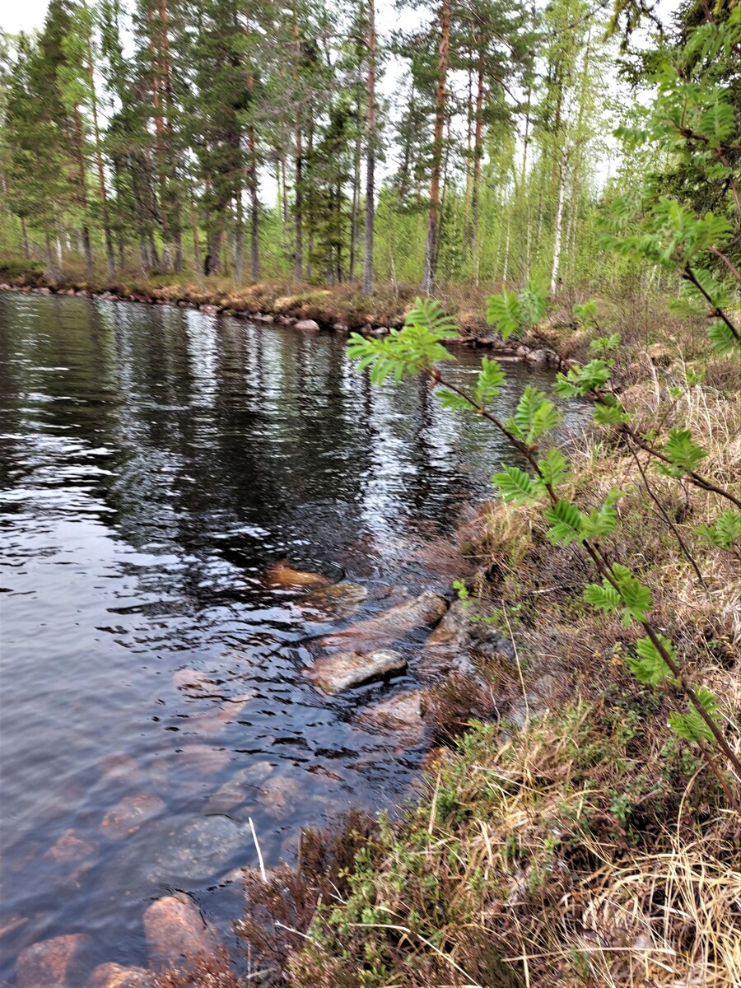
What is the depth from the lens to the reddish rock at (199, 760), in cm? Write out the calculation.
Edge pixels: (176, 752), (229, 761)
Real size parallel to the image plane ~ 31.9 cm
Apparent size = sqrt((229 - 176)**2 + (761 - 752)**2) = 54 px
Focal length ~ 610 px
Distance from the camera = focal length * real size / apparent size = 610 * 31.9 / 54 = 360.4 cm
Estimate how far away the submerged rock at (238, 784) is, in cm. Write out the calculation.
Edge pixels: (210, 813), (268, 762)
Real size parallel to the image plane ~ 43.8 cm
Apparent size = sqrt((268 - 210)**2 + (813 - 762)**2) = 77 px
Distance from the camera = focal length * real size / apparent size = 610 * 43.8 / 77 = 347.0 cm
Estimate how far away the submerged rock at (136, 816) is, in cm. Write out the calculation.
Edge pixels: (102, 833), (157, 796)
Real size parallel to the image plane ~ 35.4 cm
Apparent size = sqrt((157 - 102)**2 + (833 - 796)**2) = 66 px
Distance from the camera = focal length * real size / apparent size = 610 * 35.4 / 66 = 327.2 cm
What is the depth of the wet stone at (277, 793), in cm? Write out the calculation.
Edge pixels: (289, 776), (268, 815)
Real size parallel to the image plane ~ 24.8 cm
Apparent size = sqrt((289 - 268)**2 + (815 - 776)**2) = 44 px
Distance from the camera = focal length * real size / apparent size = 610 * 24.8 / 44 = 343.8 cm
